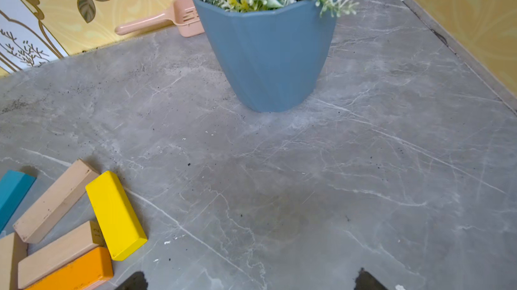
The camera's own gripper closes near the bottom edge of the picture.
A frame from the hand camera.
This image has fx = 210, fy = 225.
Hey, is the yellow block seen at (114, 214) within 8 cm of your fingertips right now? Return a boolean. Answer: False
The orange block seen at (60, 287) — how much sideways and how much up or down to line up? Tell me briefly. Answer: Slide 17.6 cm left and 10.0 cm down.
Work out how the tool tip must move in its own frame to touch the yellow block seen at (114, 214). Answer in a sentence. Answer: It's 13.8 cm left, 5.6 cm down and 11.1 cm forward in the gripper's frame.
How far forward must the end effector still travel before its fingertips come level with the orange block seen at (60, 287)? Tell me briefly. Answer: Approx. 6.6 cm.
